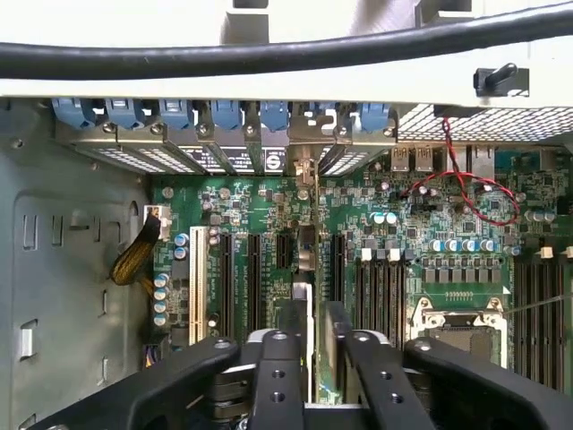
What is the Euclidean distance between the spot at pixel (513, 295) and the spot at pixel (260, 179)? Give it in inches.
8.5 in

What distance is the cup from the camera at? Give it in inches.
This photo doesn't show any cup.

